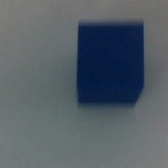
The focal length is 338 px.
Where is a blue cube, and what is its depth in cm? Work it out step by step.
Position in the image: (110, 61)
Opposite edges: (77, 63), (144, 63)
Apparent span = 144 - 77 = 67 px
True span: about 4.9 cm
Depth = focal length * true span / apparent span = 338 * 4.9 / 67 = 24.7 cm
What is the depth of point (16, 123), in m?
0.301
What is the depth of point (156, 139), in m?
0.290
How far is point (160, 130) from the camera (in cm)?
29.1
